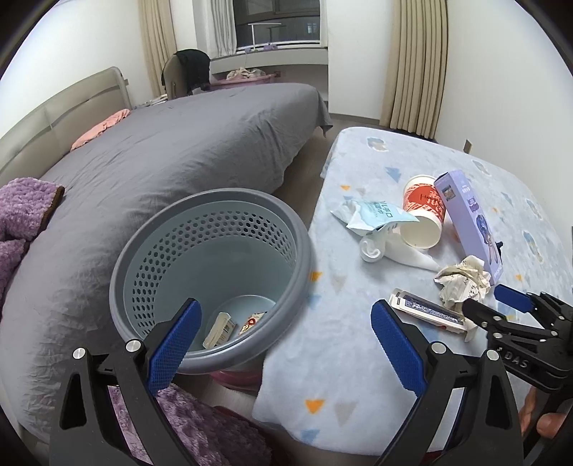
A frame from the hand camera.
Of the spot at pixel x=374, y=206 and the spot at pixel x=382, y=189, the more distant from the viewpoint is the spot at pixel x=382, y=189.
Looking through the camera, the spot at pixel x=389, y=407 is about 13 centimeters away.
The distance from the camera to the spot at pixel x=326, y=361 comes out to 17 centimeters.
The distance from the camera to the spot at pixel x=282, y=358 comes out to 18 centimeters.
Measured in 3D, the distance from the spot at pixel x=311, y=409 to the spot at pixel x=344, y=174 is 35 centimeters.
